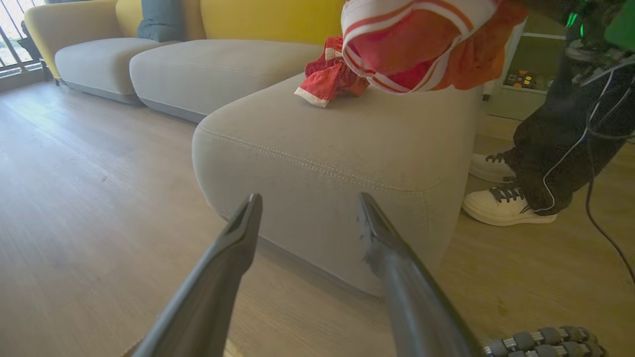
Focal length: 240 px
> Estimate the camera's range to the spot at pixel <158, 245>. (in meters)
0.686
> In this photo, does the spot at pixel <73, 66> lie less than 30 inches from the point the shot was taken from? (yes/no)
no
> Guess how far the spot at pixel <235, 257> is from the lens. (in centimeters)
7.5
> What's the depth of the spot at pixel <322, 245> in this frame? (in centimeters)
43.6
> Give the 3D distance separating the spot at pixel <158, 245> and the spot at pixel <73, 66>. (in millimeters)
2018
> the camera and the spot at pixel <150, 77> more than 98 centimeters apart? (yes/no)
yes
